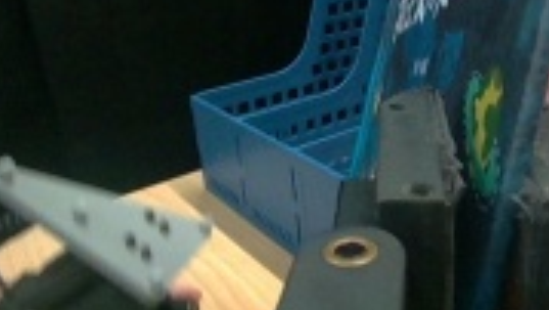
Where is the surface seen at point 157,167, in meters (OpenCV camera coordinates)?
(-0.224, 0.022, 1.412)

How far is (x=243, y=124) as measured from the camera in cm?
51.3

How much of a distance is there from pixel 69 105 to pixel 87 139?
0.240ft

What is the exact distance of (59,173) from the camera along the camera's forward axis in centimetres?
131.4

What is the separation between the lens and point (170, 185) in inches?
25.42

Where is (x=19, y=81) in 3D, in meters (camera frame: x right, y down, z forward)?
(-0.424, -0.129, 1.236)

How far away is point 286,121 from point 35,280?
33.0cm

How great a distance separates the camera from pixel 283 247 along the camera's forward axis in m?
0.513

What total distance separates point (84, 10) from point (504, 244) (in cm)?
126.1

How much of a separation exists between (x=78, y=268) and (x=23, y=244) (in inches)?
13.61

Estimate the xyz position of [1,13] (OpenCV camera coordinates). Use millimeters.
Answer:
(-441, -237, 1193)

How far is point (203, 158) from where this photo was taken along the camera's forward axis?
60.2 cm

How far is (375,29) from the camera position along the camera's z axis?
0.556 m

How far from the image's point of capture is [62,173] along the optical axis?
131.9cm

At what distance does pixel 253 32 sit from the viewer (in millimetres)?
1432

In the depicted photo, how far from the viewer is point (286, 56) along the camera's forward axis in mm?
1488
